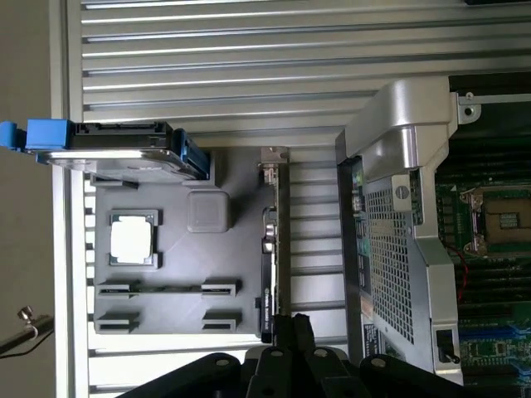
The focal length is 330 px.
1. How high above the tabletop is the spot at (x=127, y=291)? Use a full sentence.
Relative to the tabletop, the height of the spot at (x=127, y=291) is 3.2 centimetres.
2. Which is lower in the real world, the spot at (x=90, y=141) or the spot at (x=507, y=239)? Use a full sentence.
The one that's lower is the spot at (x=507, y=239).
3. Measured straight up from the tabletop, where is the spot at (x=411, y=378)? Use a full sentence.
The spot at (x=411, y=378) is 27.6 centimetres above the tabletop.
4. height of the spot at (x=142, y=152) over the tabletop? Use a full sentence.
Relative to the tabletop, the height of the spot at (x=142, y=152) is 15.5 centimetres.
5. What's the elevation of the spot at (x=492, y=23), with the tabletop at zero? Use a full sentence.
Measured up from the tabletop, the spot at (x=492, y=23) is at 0.0 centimetres.
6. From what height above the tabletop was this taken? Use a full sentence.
The lens's height over the tabletop is 37.2 centimetres.
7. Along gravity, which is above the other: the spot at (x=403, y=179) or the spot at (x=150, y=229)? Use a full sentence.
The one that's higher is the spot at (x=403, y=179).
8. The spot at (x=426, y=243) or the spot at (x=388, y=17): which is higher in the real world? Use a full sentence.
Of the spot at (x=426, y=243) and the spot at (x=388, y=17), the spot at (x=426, y=243) is higher.
